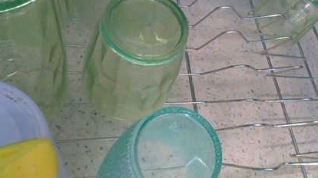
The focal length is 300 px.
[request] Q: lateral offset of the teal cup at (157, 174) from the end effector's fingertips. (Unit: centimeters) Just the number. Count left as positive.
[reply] +2.3
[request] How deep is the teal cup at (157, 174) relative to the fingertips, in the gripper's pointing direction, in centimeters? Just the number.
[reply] 3.8
